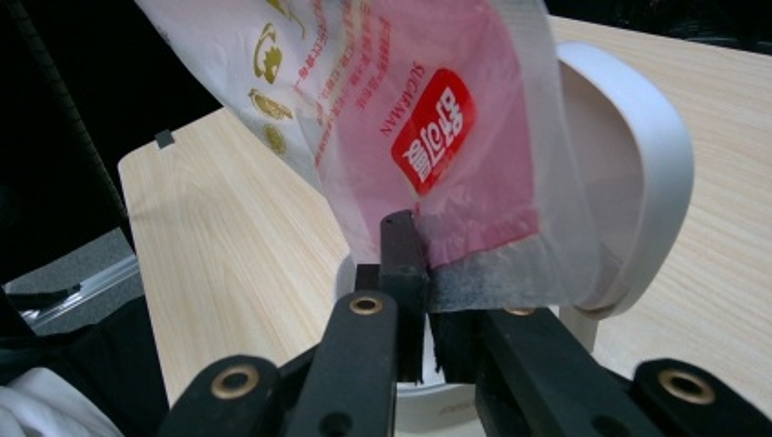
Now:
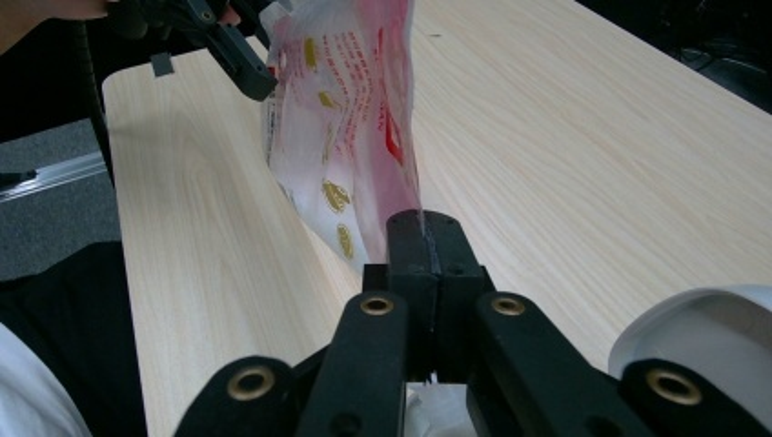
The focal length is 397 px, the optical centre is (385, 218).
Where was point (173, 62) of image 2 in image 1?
[174, 135]
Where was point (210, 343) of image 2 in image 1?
[222, 332]
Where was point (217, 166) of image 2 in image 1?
[217, 200]
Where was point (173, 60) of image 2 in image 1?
[174, 134]
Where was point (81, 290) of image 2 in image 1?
[115, 335]
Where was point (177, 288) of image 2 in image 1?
[190, 297]
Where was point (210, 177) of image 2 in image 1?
[211, 210]
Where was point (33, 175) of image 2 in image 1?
[78, 288]
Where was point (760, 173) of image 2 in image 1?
[697, 90]
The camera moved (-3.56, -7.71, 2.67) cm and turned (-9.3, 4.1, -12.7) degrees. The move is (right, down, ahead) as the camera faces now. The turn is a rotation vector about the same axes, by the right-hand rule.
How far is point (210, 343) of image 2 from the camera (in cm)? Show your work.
In image 1: (222, 332)
Lens distortion: small
With the camera's turn undone = (222, 332) rotated by (9.3, -4.1, 12.7) degrees = (178, 226)
Parallax in y = 226 - 343 = -117 px
Pixels from centre = 226 - 218 = 8 px
Depth = (focal length * move down - pixels from centre * move ahead) / parallax = (397 * (-7.71) - 8 * 2.67) / (-117) = (-3060.87 - 21.36) / (-117) = -3082.23 / (-117) = 26.3 cm
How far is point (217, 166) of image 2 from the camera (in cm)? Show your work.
In image 1: (217, 200)
Lens distortion: small
With the camera's turn undone = (217, 200) rotated by (9.3, -4.1, 12.7) degrees = (193, 91)
Parallax in y = 91 - 166 = -75 px
Pixels from centre = 91 - 218 = -127 px
Depth = (focal length * move down - pixels from centre * move ahead) / parallax = (397 * (-7.71) - (-127) * 2.67) / (-75) = (-3060.87 - (-339.09)) / (-75) = -2721.78 / (-75) = 36.3 cm
